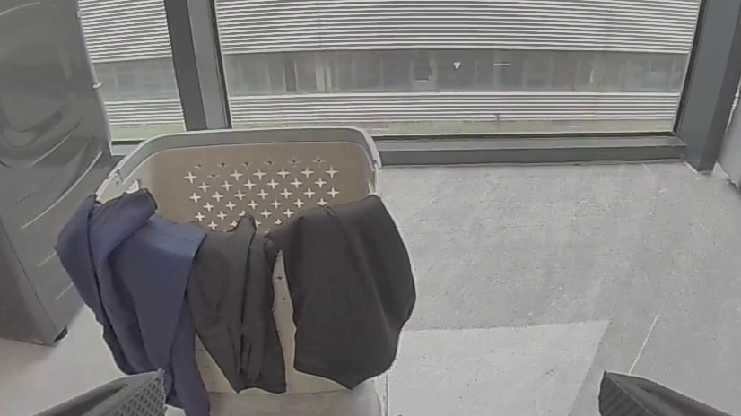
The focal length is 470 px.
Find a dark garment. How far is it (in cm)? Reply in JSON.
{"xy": [347, 262], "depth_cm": 51.4}
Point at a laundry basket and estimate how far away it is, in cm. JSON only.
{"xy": [282, 171], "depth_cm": 77.0}
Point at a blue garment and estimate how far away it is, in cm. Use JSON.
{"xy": [126, 257], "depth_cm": 49.2}
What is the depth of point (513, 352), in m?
0.75
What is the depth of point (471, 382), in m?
0.70
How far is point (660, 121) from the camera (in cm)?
137.9
